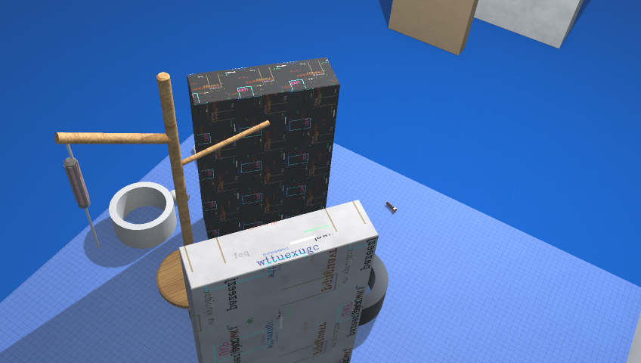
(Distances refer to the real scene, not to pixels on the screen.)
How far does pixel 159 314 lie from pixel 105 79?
1869mm

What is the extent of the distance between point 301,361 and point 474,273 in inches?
13.13

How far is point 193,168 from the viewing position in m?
1.09

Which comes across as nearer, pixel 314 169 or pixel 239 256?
pixel 239 256

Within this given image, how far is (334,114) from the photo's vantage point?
0.84 metres

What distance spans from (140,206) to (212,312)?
17.36 inches

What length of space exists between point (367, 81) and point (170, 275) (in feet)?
6.12

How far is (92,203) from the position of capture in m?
2.10

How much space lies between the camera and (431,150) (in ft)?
7.81

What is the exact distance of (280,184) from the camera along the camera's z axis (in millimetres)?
918

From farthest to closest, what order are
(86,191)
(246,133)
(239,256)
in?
(246,133) > (86,191) > (239,256)

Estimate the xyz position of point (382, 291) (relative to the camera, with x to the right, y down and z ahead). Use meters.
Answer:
(0.090, 0.158, 0.885)

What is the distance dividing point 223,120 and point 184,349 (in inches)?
12.77

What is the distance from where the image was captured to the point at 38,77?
8.247 feet

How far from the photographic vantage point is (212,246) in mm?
619

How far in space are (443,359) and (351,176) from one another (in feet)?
1.20

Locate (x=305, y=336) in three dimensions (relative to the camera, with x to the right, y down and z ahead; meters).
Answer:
(-0.018, 0.189, 0.750)

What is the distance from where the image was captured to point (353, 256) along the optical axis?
0.66 meters

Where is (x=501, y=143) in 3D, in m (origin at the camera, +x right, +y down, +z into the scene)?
(0.715, -0.151, 2.437)

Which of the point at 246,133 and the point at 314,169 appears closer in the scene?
the point at 246,133

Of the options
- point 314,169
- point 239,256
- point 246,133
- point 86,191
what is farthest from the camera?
point 314,169

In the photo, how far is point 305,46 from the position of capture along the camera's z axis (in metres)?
2.78

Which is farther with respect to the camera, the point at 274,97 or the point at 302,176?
the point at 302,176
